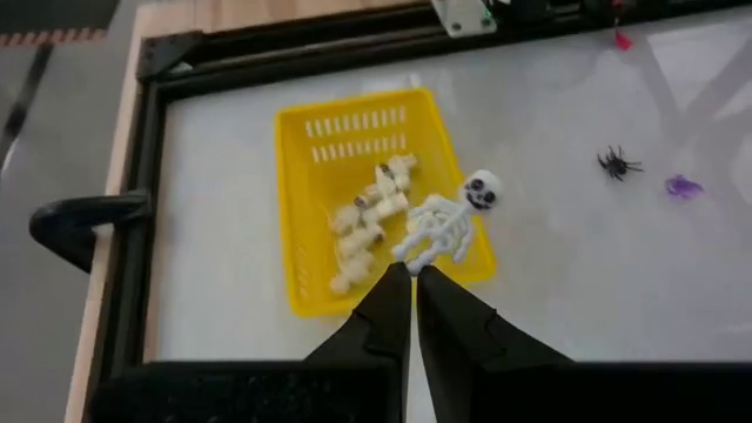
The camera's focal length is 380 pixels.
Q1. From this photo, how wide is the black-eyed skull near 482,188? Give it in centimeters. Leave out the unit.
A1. 1.0

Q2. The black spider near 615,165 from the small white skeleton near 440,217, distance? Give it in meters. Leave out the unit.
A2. 0.265

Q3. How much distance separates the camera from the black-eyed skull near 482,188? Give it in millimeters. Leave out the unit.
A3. 104

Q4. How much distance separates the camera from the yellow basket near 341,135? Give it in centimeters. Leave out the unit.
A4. 29.5

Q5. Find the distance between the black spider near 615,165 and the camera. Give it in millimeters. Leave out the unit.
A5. 308

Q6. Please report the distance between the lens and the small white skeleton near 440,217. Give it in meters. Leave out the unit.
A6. 0.113

